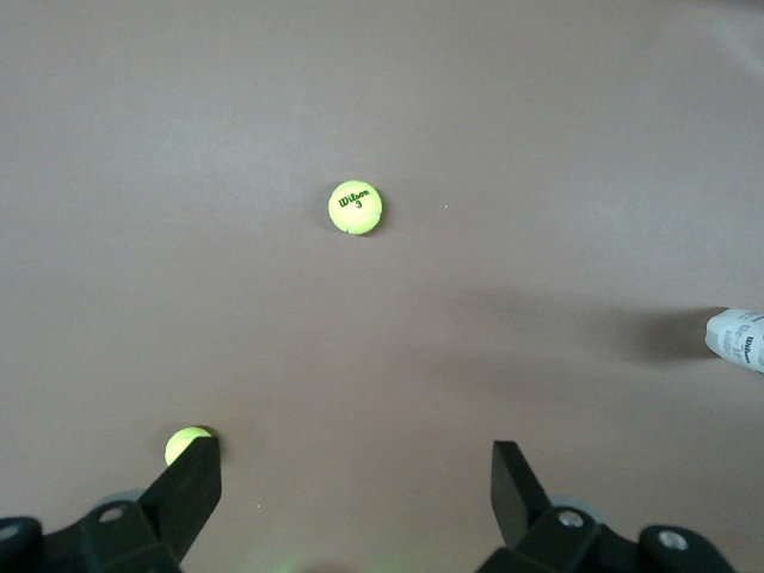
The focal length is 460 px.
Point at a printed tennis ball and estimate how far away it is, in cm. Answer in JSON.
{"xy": [356, 202], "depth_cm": 58.3}
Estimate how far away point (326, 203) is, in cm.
64.1
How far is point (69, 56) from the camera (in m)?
0.617
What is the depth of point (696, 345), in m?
0.665
